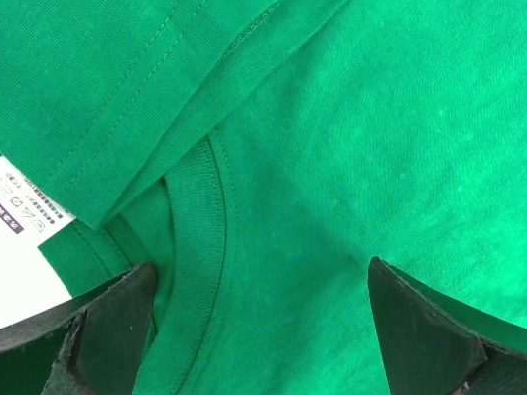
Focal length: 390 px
Question: How far should the hand move laterally to line up with the white care label in millimeters? Reply in plain English.
Answer: 90 millimetres to the left.

Question: Measured only along the gripper's pointing direction, how far away from the fingertips is the white care label in millimeters? Reply in plain English.
Answer: Around 14 millimetres to go.

